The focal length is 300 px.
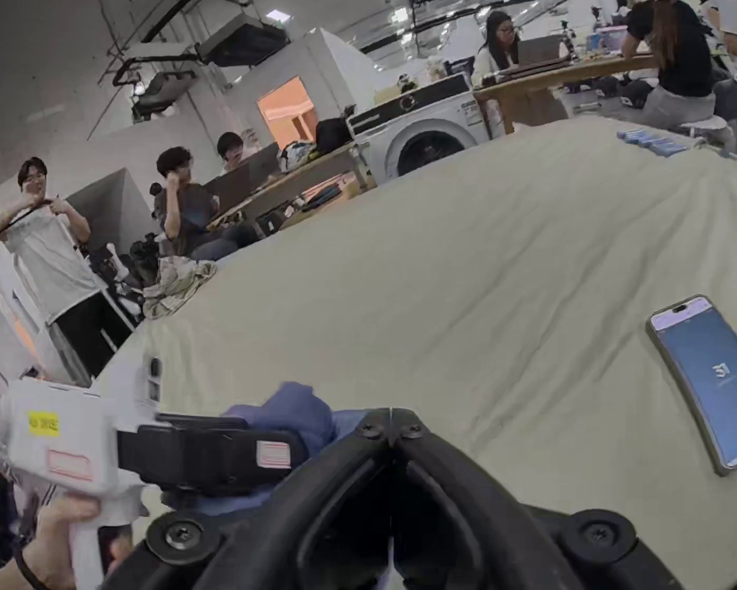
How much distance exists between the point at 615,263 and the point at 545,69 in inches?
50.78

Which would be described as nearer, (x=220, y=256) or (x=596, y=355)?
(x=596, y=355)

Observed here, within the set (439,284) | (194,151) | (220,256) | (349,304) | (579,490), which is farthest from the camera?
(194,151)

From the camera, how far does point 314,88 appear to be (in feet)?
16.67

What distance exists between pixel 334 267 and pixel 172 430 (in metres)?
0.45

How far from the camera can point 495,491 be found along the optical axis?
62 millimetres

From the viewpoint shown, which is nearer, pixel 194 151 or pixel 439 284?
pixel 439 284

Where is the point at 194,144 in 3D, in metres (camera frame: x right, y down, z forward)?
(-3.604, -3.002, 5.010)

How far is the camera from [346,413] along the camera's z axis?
0.27m

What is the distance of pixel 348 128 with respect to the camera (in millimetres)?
1333

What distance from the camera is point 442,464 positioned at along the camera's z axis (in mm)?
74

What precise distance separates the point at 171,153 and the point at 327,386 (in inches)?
76.14

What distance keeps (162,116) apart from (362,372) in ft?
23.23

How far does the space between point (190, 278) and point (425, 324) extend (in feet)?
3.30

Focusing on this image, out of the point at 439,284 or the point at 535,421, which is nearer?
the point at 535,421

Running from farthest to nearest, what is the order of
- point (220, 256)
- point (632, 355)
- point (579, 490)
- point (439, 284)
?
1. point (220, 256)
2. point (439, 284)
3. point (632, 355)
4. point (579, 490)

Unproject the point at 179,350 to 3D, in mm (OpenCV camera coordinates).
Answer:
(-448, 134, 618)

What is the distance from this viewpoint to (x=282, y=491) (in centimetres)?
6.7

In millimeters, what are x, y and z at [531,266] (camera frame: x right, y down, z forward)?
(189, -32, 315)

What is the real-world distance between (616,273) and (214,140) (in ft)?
22.69

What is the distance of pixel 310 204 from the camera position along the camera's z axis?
2056 mm

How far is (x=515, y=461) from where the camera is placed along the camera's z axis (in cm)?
17.3

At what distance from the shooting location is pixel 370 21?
5.26 m
